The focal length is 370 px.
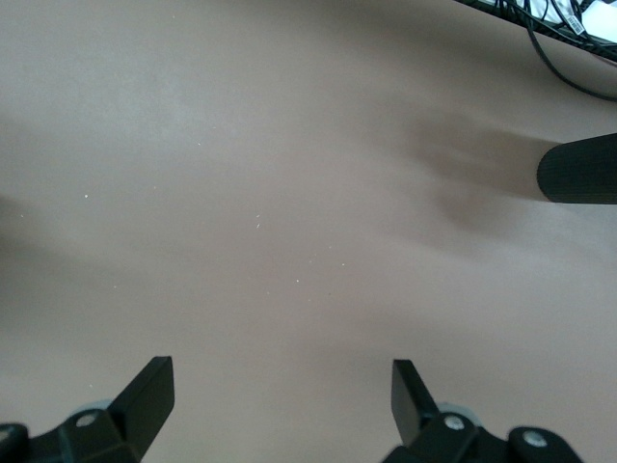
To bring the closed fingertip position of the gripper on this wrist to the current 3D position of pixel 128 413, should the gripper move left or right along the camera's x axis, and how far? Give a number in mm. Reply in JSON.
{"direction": "left", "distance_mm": 45}

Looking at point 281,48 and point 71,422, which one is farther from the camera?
point 281,48

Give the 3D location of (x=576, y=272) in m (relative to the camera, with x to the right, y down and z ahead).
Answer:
(0.445, 0.066, 0.620)

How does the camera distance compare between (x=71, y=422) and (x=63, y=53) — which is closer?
(x=71, y=422)

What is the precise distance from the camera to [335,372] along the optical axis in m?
0.620

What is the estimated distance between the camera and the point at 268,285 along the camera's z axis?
600 millimetres

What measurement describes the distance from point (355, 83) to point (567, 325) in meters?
0.538

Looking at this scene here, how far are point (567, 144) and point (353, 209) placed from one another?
0.337 metres

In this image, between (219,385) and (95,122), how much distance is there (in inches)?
18.02

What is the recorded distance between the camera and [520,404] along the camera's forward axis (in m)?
0.641

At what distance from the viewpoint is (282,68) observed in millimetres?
565

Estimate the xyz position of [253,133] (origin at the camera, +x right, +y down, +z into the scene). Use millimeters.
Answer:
(-89, -153, 573)

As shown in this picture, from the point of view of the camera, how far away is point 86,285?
586 mm

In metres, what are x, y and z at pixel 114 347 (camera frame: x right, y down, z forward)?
(-0.318, 0.186, 0.599)

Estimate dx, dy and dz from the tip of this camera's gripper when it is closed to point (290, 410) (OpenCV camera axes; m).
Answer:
(-0.023, 0.238, 0.460)

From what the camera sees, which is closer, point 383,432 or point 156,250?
point 156,250

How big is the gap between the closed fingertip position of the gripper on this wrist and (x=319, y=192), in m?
0.442

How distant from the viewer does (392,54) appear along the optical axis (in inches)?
22.45

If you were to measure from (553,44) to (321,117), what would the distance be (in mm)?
383

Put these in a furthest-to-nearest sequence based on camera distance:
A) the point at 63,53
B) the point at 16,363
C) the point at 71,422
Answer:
the point at 16,363, the point at 63,53, the point at 71,422

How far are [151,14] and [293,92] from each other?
237 mm

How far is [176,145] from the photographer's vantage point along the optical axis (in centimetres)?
57.0

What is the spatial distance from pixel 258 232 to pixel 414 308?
0.282 meters

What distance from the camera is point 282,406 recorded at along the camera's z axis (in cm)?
62.2

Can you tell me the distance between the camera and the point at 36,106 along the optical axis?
21.84 inches

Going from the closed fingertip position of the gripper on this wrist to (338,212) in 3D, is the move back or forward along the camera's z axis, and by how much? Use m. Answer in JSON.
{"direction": "forward", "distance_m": 0.428}

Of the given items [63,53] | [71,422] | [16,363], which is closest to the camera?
[71,422]
